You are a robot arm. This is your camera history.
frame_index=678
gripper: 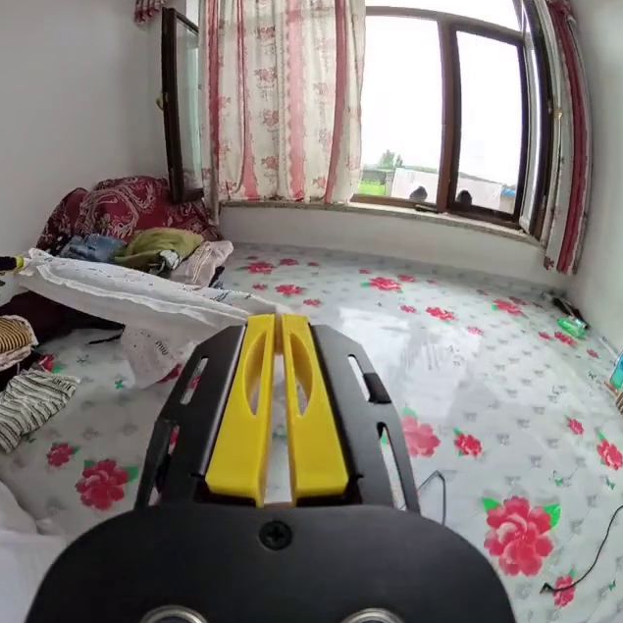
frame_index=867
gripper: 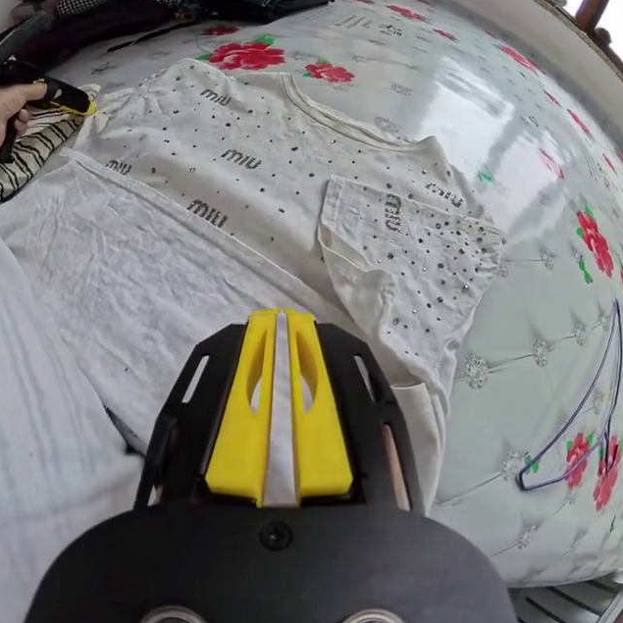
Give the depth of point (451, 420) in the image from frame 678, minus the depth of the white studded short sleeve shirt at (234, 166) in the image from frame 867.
1.7 feet

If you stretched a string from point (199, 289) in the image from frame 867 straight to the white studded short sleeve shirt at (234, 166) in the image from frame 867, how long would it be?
around 0.6 feet

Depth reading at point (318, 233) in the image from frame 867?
around 1.1 feet

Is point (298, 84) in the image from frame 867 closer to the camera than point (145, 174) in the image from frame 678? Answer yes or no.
yes

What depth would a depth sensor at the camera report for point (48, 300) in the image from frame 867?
around 0.9 feet

